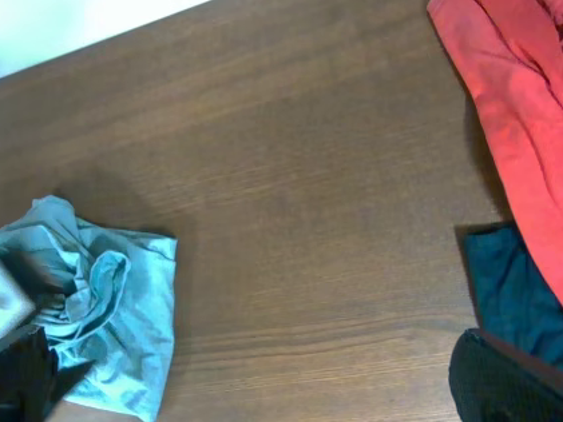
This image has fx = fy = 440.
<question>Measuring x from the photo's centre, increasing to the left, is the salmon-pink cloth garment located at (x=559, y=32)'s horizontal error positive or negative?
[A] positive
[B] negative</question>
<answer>B</answer>
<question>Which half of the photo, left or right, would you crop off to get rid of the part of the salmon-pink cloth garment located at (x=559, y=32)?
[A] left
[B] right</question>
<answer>B</answer>
